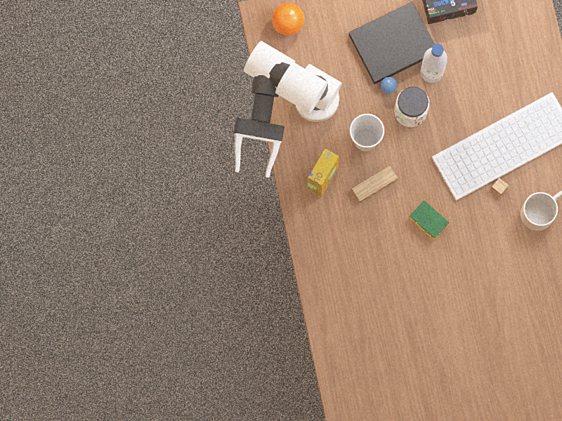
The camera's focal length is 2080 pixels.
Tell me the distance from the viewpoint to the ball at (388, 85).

approximately 5.34 meters

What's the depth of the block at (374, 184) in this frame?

approximately 5.32 meters

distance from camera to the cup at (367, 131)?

approximately 5.36 meters

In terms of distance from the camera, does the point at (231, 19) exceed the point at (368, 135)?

yes

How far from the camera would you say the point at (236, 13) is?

approximately 6.40 meters

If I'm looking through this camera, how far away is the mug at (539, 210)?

approximately 5.32 meters

